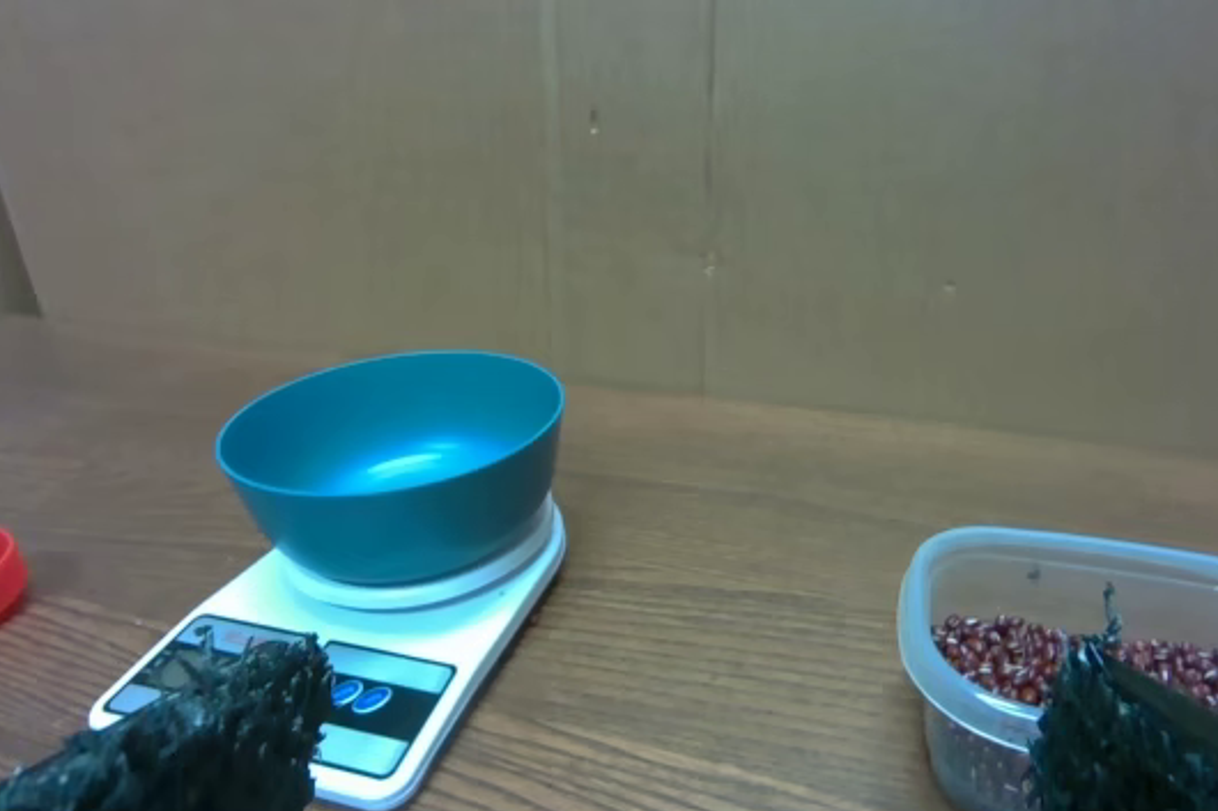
With respect to the picture, does the white scale seen at (414, 639) head down or up to reach the light blue bowl seen at (389, 458)?

up

To be centred horizontally in the shot, must the light blue bowl seen at (389, 458) move to the right or to the left?

right

if the fingers only open to 70mm, is the light blue bowl seen at (389, 458) too wide for them? Reply YES or NO.

YES

